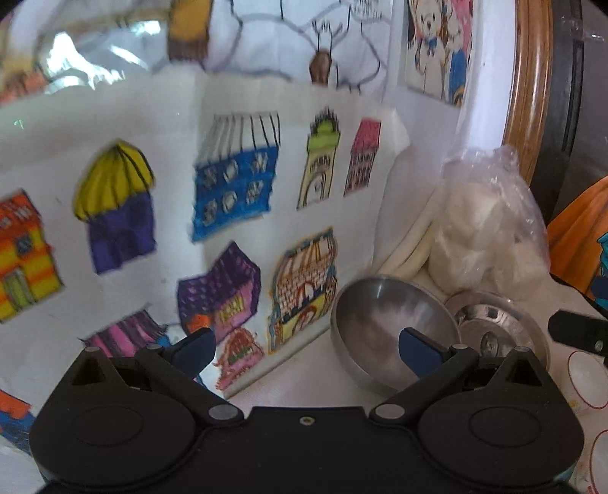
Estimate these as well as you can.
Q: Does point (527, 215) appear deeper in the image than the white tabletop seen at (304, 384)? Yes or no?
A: Yes.
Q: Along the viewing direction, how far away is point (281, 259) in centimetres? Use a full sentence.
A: Looking through the camera, point (281, 259) is about 19.3 cm away.
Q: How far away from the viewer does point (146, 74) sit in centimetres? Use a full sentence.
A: By my estimate, point (146, 74) is 7.8 cm from the camera.
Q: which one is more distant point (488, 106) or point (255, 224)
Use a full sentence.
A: In this photo, of point (488, 106) and point (255, 224), the more distant one is point (488, 106).
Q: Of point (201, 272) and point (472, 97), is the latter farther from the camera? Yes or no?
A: Yes.
